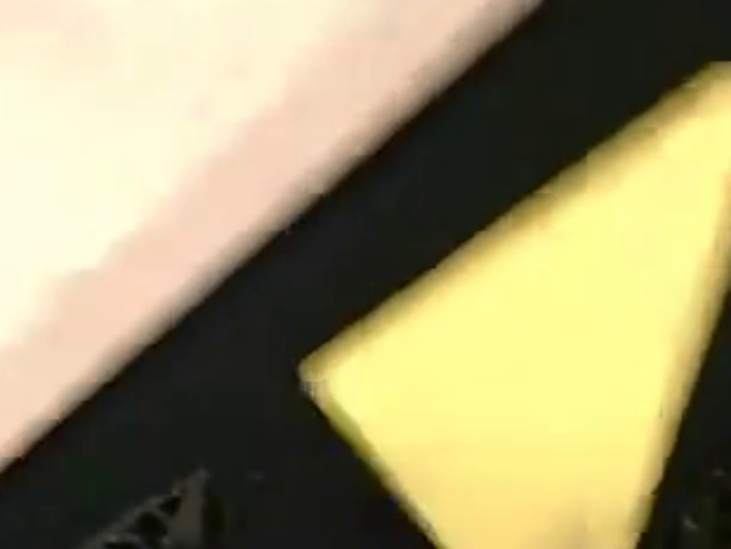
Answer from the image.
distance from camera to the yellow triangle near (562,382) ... 6 inches
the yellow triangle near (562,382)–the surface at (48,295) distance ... 3 inches
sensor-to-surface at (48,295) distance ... 6 inches
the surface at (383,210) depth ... 6 inches
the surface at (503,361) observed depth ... 6 inches
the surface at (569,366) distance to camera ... 6 inches
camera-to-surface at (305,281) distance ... 6 inches
